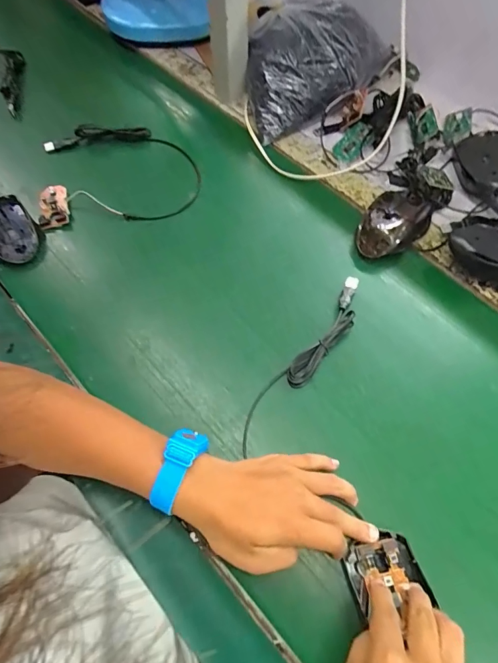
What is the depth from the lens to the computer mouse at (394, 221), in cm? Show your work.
Edge pixels: (357, 226), (429, 226)
Real size parallel to the image plane ≈ 8.9 cm
Size in the image = 429 − 357 = 72 px
Focal length ≈ 400 px
Depth = focal length × real size ÷ size in the image = 400 × 8.9 ÷ 72 = 49.4 cm
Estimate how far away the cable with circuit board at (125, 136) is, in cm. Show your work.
Edge pixels: (40, 195), (201, 181)
Real size parallel to the image plane ≈ 22.1 cm
Size in the image = √((201 − 40)² + (195 − 181)²) = 162 px
Depth = focal length × real size ÷ size in the image = 400 × 22.1 ÷ 162 = 54.6 cm
